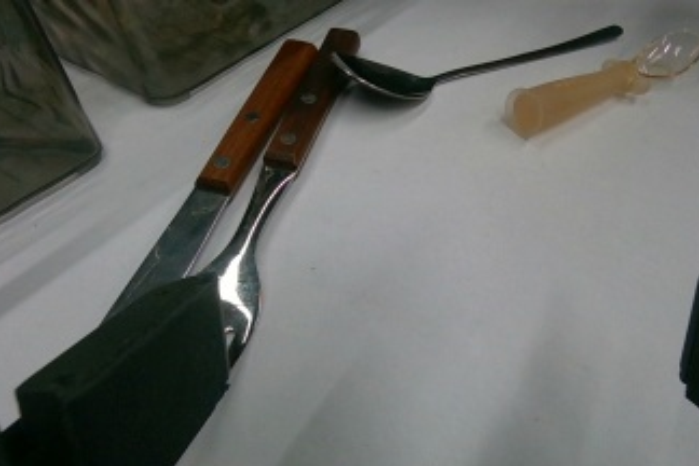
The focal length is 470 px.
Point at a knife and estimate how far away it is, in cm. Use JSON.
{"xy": [169, 262], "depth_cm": 14.4}
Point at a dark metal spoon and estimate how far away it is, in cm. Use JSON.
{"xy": [391, 80], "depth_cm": 20.6}
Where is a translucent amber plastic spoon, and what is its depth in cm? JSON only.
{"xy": [544, 104], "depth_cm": 19.7}
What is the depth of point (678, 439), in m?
0.132
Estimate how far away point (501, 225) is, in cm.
17.4
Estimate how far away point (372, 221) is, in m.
0.168
